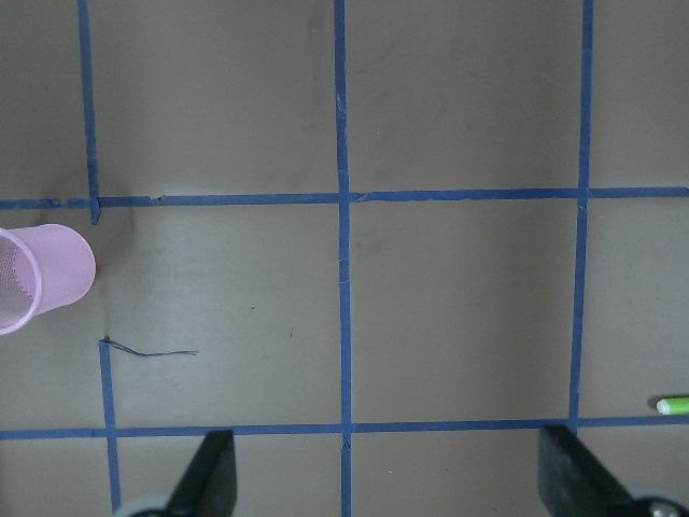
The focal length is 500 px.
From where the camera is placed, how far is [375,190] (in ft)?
1.627

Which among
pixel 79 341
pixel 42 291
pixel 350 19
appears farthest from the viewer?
pixel 79 341

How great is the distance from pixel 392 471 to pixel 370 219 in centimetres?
26.8

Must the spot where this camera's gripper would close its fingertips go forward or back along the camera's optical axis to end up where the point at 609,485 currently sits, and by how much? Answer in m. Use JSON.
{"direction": "back", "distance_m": 0.048}

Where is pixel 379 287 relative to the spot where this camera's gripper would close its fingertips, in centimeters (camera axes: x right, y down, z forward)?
(2.1, -2.9, 34.7)

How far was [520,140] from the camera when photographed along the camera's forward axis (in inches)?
19.35

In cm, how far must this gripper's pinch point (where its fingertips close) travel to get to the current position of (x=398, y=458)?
40.2

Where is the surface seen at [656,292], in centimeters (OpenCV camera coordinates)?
(31.6, 3.5, 51.0)

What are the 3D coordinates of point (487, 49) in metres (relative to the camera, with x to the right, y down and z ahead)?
(0.135, -0.201, 0.481)

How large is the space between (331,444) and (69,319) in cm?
29.7

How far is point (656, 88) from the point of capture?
0.486 meters

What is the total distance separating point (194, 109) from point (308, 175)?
0.126m

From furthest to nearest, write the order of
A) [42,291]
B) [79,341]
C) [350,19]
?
[79,341] → [350,19] → [42,291]

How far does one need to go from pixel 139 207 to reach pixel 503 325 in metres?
0.385

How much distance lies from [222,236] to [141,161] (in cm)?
10.6

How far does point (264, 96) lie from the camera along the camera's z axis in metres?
0.484

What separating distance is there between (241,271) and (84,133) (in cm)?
20.2

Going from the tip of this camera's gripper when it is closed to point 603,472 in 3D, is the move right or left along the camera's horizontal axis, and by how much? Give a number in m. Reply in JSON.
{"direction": "right", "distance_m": 0.048}

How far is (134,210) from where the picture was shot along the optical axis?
49.5 centimetres

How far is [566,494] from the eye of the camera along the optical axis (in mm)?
127

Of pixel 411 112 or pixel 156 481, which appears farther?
pixel 156 481

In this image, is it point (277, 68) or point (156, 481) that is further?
point (156, 481)

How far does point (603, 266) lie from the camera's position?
50.7 cm

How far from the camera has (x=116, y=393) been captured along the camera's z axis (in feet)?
1.697

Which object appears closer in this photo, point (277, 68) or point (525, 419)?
point (277, 68)

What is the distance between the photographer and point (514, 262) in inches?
19.90

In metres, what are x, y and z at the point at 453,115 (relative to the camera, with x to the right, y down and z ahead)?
(0.104, -0.139, 0.488)
